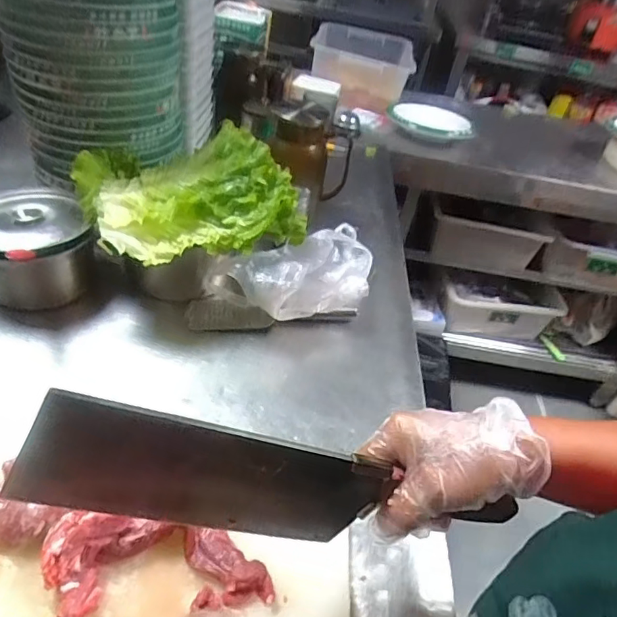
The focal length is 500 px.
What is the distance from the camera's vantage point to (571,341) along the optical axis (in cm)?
178.0

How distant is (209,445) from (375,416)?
1.032 ft

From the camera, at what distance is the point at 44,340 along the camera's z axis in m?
0.595

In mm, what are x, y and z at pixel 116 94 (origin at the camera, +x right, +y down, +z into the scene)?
(-257, -287, 677)

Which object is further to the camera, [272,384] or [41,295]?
[41,295]

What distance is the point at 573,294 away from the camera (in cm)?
181.1

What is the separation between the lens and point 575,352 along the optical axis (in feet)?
5.800

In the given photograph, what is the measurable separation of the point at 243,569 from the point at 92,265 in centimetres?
43.1

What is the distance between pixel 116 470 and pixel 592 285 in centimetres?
170.8

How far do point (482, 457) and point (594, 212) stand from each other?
5.106 feet

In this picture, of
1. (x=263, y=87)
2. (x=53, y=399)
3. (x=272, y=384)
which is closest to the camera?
(x=53, y=399)

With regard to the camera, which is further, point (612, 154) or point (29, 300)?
point (612, 154)

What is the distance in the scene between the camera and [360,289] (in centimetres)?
63.6

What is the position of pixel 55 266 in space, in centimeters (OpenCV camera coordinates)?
(-31.3, -5.2, 62.4)

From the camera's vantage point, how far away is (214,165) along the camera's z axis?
0.664 m

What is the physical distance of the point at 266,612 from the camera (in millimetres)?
381

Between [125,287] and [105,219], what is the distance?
10.5cm

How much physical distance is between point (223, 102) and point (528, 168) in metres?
1.697

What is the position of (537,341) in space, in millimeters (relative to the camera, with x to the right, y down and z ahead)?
(792, 115, 1748)

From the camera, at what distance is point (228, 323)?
2.089 ft

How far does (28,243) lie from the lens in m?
0.600

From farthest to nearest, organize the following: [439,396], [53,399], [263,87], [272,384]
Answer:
[439,396]
[263,87]
[272,384]
[53,399]
